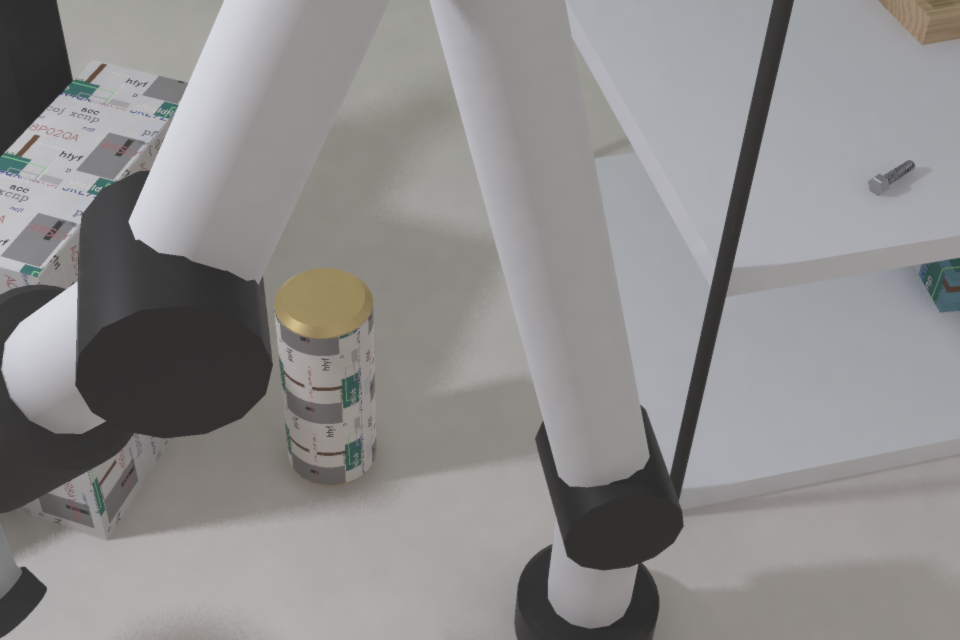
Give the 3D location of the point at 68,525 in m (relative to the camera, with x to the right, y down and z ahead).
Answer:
(-0.235, 0.117, 0.788)

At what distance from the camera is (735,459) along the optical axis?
82.4cm

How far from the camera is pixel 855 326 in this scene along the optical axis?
2.979 ft

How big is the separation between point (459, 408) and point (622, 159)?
263 millimetres

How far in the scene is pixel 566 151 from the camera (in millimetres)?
489

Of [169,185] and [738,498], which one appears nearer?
[169,185]

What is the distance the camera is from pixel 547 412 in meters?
0.60

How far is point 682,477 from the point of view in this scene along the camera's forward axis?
30.94 inches

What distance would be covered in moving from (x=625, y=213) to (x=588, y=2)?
182 mm

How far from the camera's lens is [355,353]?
74.4 centimetres

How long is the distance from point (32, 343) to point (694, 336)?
1.735ft

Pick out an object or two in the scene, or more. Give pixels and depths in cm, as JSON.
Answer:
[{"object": "bolt", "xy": [890, 177], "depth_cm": 72.6}]

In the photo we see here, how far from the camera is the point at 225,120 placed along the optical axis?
0.40 metres

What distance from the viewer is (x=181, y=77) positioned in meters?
1.10

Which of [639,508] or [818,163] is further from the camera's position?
[818,163]

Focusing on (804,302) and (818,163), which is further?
(804,302)

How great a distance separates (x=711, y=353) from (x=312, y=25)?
376 mm

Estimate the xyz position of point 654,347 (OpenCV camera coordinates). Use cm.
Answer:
(11.2, 1.8, 88.7)
